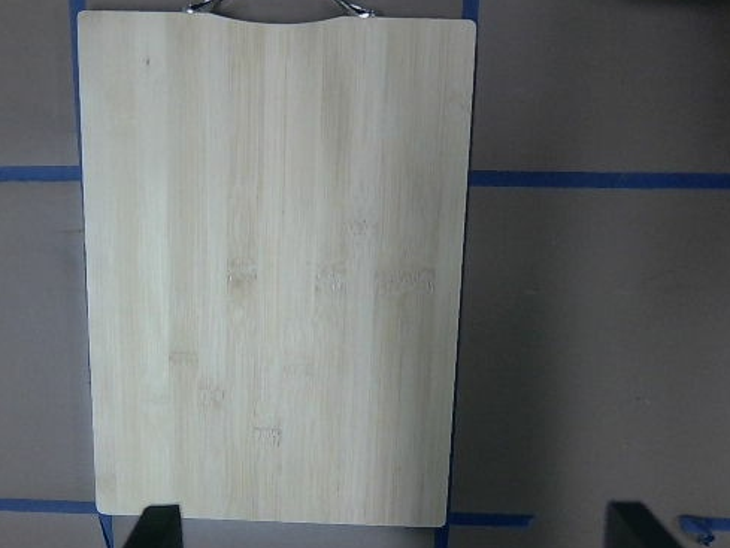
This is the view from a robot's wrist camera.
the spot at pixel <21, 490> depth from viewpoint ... 48.5 cm
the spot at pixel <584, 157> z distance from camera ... 44.3 cm
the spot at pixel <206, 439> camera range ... 46.8 cm
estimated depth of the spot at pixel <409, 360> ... 46.0 cm
